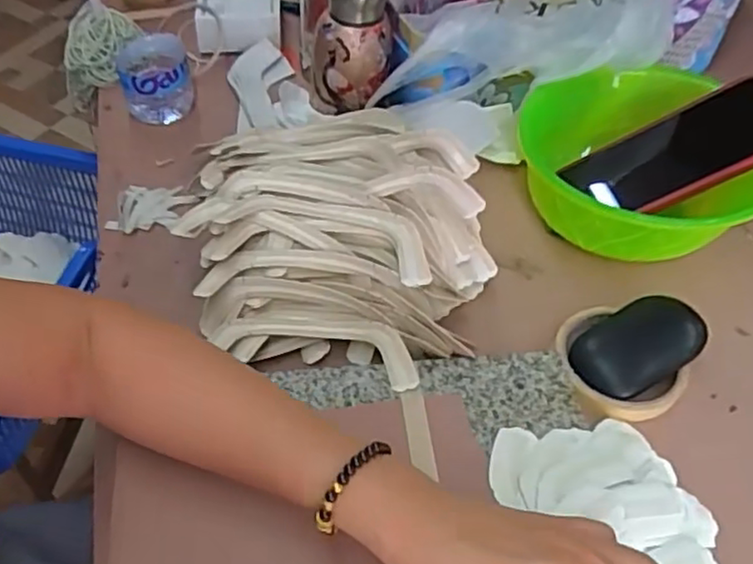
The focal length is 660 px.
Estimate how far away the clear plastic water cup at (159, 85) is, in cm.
67.1
